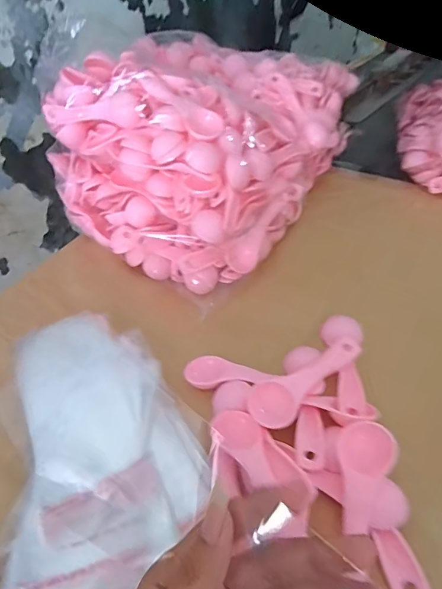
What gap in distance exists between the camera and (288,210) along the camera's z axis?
1.585 feet

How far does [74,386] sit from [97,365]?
0.98 inches

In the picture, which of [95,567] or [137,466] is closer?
[95,567]

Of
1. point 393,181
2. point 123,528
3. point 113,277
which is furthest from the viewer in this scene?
point 393,181

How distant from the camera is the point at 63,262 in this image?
0.48 m

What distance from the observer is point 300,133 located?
0.48 metres

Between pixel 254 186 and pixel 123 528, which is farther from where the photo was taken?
pixel 254 186

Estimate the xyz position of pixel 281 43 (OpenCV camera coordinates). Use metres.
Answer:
(0.225, -0.931, 1.527)

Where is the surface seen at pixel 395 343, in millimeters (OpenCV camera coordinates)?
(162, 45, 381)

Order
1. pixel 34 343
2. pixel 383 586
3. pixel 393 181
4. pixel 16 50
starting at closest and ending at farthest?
pixel 383 586 → pixel 34 343 → pixel 393 181 → pixel 16 50

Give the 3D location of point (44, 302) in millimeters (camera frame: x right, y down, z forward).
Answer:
(-189, 9, 440)

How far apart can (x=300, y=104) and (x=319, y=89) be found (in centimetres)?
4.1

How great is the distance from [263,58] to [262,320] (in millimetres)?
381

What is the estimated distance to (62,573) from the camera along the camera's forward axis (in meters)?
0.24

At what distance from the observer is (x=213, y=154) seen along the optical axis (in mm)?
397

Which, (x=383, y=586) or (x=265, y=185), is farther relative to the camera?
(x=265, y=185)

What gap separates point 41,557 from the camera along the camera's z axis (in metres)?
0.25

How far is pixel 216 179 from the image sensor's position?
393mm

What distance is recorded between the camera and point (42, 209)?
1017 millimetres

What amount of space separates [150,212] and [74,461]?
10.54 inches

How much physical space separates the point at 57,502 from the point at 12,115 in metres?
0.88

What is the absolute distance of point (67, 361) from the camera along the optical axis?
0.34 m

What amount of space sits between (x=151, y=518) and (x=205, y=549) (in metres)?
0.10
